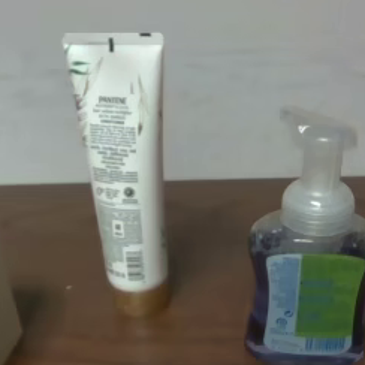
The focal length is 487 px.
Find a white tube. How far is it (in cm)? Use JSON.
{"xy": [120, 159], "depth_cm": 33.1}
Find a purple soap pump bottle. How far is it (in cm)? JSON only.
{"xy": [307, 278], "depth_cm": 28.9}
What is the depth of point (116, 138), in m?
0.326
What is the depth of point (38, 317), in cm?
39.7
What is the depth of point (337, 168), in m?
0.274
